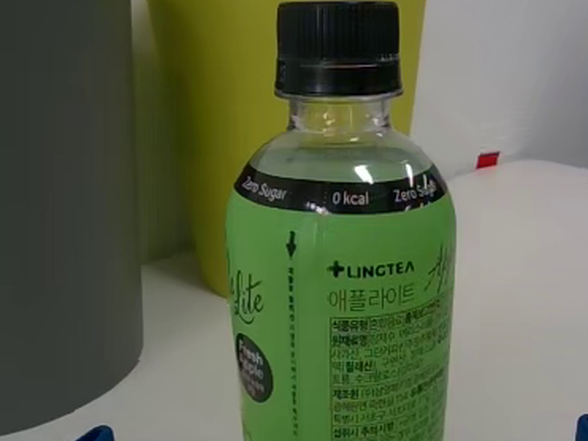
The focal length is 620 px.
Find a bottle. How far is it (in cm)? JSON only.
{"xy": [341, 256], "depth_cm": 14.4}
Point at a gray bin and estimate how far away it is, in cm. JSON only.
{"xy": [56, 256], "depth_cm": 30.4}
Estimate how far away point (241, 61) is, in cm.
38.0
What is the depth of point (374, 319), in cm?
15.0
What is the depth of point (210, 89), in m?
0.395
